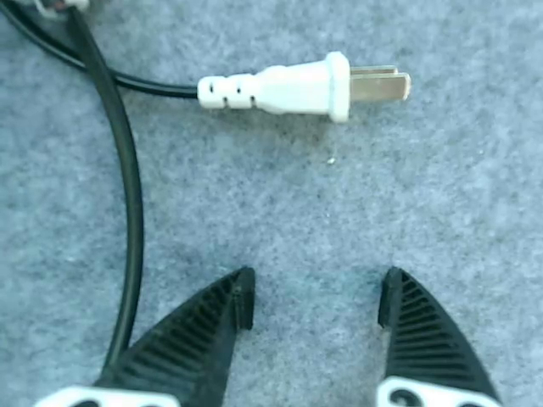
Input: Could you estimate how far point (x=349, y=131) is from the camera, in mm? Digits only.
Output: 125
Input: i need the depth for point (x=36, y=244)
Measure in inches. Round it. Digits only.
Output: 5
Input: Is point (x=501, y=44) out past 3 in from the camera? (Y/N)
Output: Y
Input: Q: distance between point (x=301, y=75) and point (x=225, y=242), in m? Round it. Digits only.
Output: 0.06
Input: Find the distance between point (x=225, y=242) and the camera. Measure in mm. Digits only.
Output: 129
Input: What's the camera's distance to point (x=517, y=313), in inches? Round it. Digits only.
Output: 5
